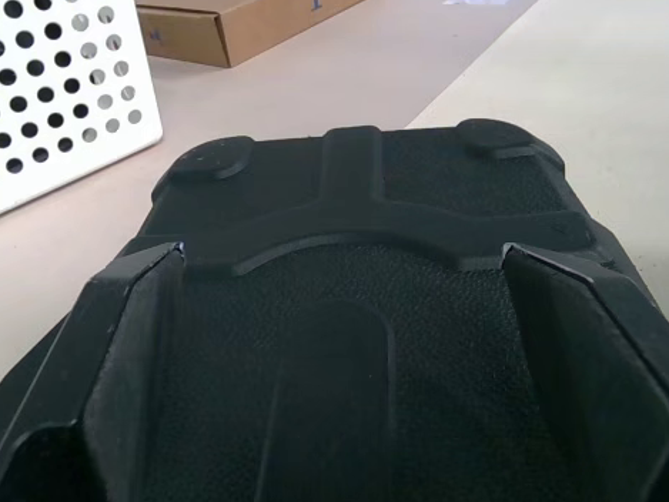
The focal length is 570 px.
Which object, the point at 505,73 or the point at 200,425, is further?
the point at 505,73

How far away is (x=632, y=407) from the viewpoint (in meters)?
0.07

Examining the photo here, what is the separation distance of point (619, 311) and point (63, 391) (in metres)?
0.07

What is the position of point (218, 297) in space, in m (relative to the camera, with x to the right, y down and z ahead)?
(-0.024, 0.010, 0.118)

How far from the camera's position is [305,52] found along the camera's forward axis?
1.435 ft

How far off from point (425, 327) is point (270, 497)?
1.60 inches

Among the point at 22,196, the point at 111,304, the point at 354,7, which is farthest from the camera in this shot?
the point at 354,7

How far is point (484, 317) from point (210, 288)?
0.185ft

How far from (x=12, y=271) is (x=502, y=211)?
0.21 meters

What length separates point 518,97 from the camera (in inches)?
12.55

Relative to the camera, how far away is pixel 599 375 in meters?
0.07

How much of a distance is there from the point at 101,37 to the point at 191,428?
25.4 cm

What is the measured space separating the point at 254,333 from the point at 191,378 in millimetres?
14

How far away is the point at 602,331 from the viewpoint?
0.235ft

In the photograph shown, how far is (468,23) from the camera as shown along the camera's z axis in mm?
453

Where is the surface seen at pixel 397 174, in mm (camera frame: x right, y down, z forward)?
(17, -21, 158)

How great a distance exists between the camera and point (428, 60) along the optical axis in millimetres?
395

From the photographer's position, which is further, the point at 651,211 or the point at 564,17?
the point at 564,17

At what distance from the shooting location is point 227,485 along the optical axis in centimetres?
8.4

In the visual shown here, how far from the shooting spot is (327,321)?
0.11m

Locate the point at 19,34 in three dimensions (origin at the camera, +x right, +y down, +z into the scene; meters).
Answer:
(-0.151, -0.104, 0.257)

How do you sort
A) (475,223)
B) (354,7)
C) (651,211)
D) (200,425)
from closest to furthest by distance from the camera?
(200,425) < (475,223) < (651,211) < (354,7)

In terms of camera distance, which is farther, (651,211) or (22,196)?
(22,196)
